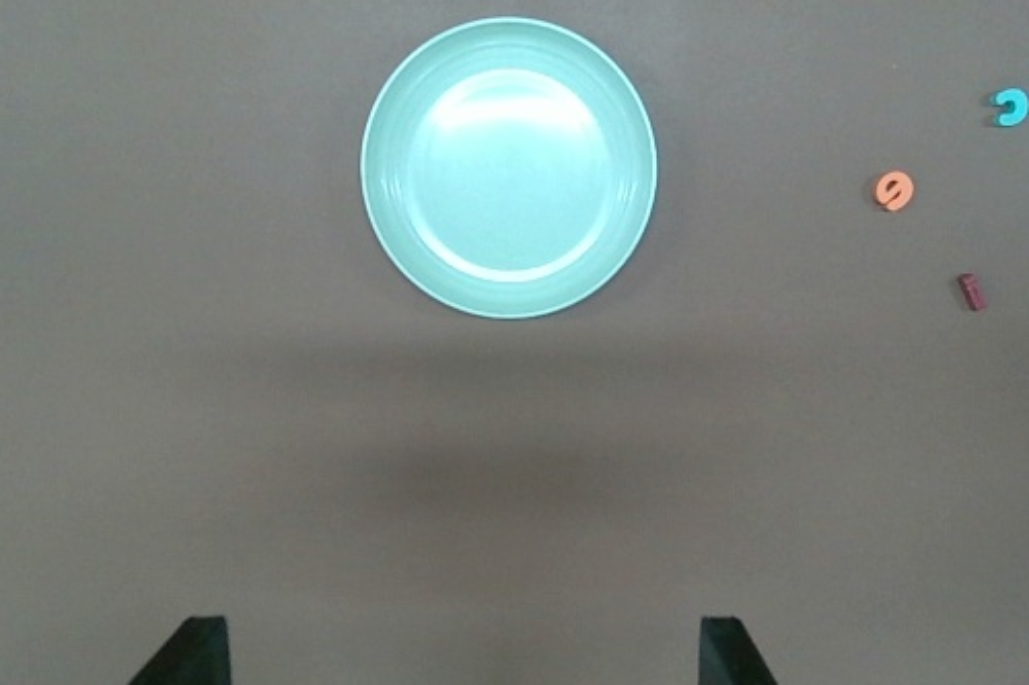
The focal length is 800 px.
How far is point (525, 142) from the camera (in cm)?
54.4
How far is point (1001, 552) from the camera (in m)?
0.613
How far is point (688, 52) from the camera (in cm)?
53.9
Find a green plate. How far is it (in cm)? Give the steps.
Position in the image: (507, 167)
Endpoints: (509, 19), (509, 317)
Apparent size = 317 - 19 = 298 px
Real size ≈ 19.6 cm
Distance from the camera = focal length · real size / apparent size = 800 · 19.6 / 298 = 52.6 cm
